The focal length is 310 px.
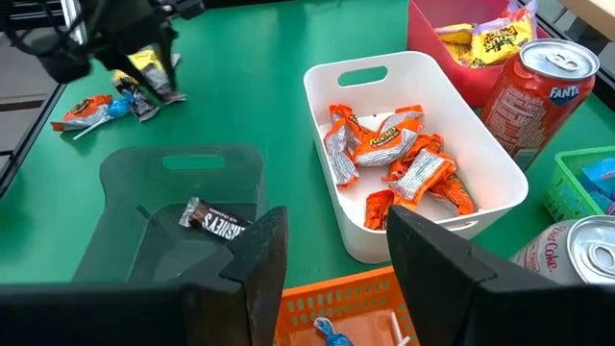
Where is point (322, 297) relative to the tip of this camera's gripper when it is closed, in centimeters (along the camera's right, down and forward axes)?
(0.1, 6.9, 10.8)

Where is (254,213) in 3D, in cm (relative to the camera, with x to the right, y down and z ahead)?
(-5.1, 4.1, 31.0)

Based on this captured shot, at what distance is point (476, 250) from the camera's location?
72 millimetres

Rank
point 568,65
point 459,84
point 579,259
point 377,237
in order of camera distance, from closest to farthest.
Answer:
point 579,259 < point 377,237 < point 568,65 < point 459,84

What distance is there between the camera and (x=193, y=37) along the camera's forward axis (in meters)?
0.531

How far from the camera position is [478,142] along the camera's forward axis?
26.9cm

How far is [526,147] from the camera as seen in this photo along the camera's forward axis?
27.9 cm

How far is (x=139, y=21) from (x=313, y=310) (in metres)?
0.315

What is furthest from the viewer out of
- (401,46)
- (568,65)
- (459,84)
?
(401,46)

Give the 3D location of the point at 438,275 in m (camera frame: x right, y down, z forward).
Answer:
(0.031, 0.024, 0.072)

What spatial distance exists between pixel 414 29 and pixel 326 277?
359mm

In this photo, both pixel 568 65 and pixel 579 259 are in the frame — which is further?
pixel 568 65

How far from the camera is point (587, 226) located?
0.161 m

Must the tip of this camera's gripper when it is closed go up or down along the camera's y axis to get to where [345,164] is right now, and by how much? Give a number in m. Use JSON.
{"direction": "up", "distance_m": 0.026}

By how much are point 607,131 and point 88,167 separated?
0.603 m

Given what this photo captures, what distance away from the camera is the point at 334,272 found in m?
0.274

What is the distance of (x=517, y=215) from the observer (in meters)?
0.297

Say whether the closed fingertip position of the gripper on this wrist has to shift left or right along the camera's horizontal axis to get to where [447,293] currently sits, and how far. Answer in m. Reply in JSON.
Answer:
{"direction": "right", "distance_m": 0.021}

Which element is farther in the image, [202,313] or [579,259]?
[579,259]

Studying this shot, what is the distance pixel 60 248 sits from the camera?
301 millimetres

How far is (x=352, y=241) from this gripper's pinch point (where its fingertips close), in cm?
14.8

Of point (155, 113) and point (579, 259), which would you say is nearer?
point (579, 259)

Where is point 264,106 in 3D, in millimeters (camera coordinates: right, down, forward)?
(-55, -87, 414)

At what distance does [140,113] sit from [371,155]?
0.993 ft

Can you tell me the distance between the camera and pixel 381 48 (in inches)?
18.94

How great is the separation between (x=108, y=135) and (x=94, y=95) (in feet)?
0.318

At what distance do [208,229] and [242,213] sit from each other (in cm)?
3.7
